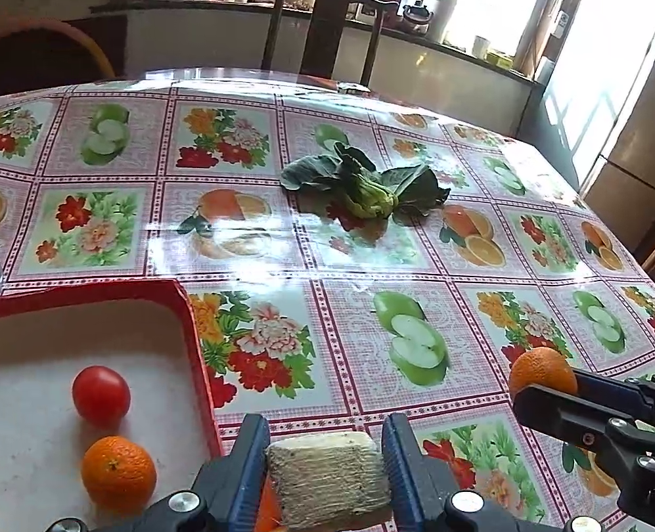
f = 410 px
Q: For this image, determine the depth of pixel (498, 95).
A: I'd say 164.2 cm.
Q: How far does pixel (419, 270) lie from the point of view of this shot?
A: Maybe 35.2 cm.
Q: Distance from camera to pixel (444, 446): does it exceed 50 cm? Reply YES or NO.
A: NO
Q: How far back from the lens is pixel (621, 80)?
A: Around 112.1 cm.
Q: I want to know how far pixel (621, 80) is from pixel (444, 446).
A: The distance is about 161.8 cm.
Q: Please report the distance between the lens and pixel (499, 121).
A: It's 172.1 cm away.
